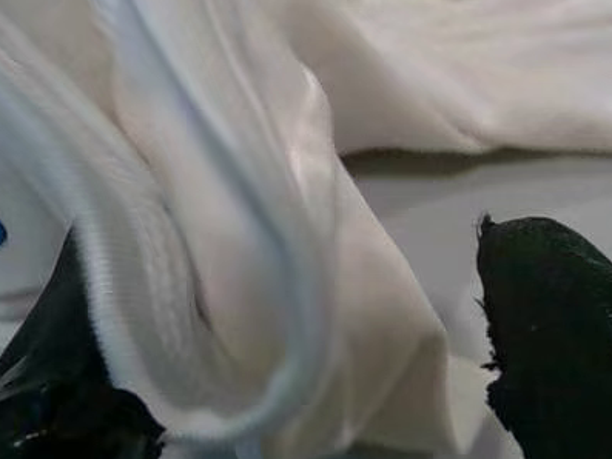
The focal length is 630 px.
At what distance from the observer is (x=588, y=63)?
249 millimetres

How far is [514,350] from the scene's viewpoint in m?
0.088

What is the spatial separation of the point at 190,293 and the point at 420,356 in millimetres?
62

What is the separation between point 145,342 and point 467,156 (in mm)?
184

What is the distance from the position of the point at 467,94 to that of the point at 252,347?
187 mm

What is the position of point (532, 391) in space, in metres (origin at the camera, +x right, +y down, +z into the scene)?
(0.030, 0.021, 0.084)

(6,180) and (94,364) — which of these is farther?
(6,180)

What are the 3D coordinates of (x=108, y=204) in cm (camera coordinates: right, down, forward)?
(-2.1, -0.3, 6.5)

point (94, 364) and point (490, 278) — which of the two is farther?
point (490, 278)

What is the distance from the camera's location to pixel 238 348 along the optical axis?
68 mm

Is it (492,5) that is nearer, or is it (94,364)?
(94,364)

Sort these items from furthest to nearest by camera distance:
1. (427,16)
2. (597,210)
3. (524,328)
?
1. (427,16)
2. (597,210)
3. (524,328)

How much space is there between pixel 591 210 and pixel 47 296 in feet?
0.639

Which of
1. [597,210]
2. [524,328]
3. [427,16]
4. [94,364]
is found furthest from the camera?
[427,16]

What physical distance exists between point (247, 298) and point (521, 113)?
7.34 inches

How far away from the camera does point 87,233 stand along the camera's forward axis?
0.064 meters

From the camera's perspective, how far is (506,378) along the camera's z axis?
92 millimetres

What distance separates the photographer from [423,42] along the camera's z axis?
0.296m

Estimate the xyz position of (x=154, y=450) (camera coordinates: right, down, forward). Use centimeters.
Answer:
(-1.7, 2.4, 6.9)

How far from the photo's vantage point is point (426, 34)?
12.00 inches

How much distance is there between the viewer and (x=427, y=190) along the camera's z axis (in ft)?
0.707

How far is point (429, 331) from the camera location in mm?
113
